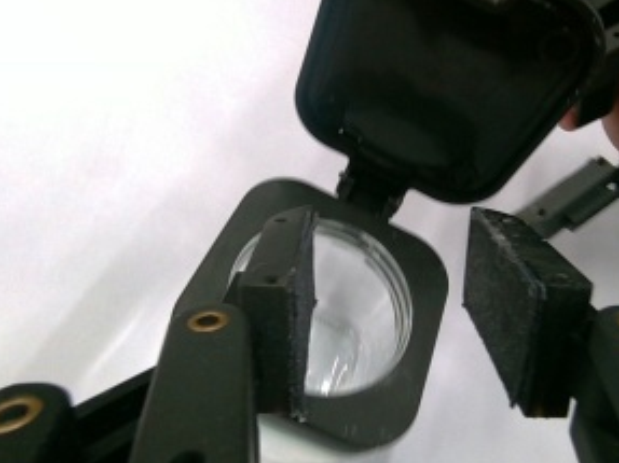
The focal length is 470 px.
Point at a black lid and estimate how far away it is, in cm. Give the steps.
Position in the image: (438, 82)
Endpoints: (298, 88), (574, 94)
Apparent size = √((574 − 298)² + (94 − 88)²) = 276 px
True size ≈ 7.8 cm
Distance from the camera = focal length × true size / apparent size = 470 × 7.8 / 276 = 13.3 cm
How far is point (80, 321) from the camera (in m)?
0.193
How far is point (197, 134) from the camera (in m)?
0.257
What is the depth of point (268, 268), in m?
0.083
